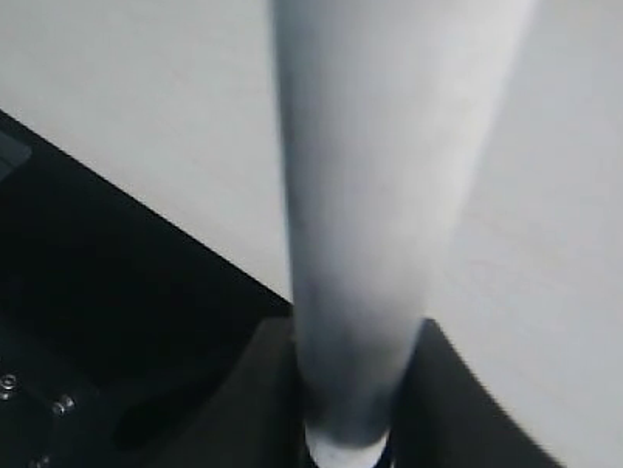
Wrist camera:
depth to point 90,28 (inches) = 12.2
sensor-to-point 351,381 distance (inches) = 4.1
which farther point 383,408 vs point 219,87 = point 219,87
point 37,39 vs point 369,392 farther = point 37,39
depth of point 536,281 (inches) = 10.6
